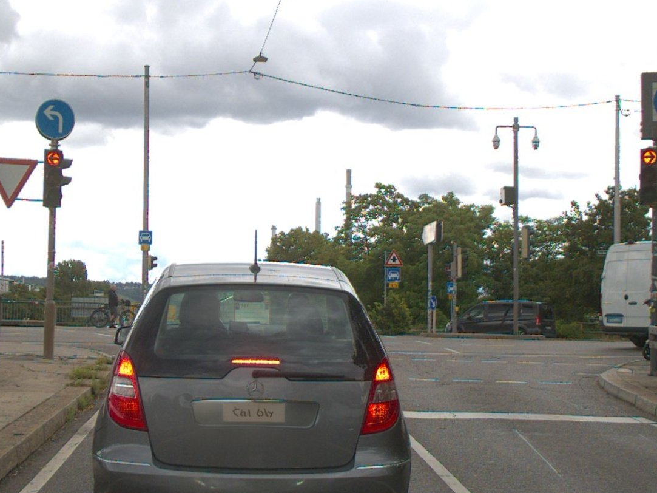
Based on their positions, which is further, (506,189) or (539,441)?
(506,189)

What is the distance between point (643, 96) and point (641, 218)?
120 ft

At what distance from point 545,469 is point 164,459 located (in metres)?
4.10

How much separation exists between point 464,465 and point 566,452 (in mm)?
1300

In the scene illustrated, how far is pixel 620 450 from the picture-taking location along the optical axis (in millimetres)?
9132

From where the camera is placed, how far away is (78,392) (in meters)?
10.9

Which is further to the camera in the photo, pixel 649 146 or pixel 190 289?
pixel 649 146

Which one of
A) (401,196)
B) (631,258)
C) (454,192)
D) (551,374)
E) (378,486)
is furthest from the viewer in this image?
(401,196)

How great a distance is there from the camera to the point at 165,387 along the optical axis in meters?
4.97

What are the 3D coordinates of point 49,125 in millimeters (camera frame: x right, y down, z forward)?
(-4325, -1781, 15005)

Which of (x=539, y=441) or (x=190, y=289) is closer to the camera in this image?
(x=190, y=289)

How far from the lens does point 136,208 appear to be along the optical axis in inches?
1688

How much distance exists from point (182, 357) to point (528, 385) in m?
10.7

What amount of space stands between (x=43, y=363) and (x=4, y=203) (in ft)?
7.73

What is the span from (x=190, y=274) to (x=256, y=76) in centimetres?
3237

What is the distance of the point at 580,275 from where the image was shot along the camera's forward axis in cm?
5002

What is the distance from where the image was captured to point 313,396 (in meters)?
5.04

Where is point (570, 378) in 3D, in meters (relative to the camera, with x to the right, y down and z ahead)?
(4.00, 2.09, 16.48)

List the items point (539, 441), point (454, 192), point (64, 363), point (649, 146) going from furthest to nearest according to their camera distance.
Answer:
point (454, 192)
point (649, 146)
point (64, 363)
point (539, 441)

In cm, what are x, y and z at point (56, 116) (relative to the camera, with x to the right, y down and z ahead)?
(-422, -193, 1505)

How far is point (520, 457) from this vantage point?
8520mm

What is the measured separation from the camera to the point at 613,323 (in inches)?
998

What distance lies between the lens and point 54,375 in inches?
500
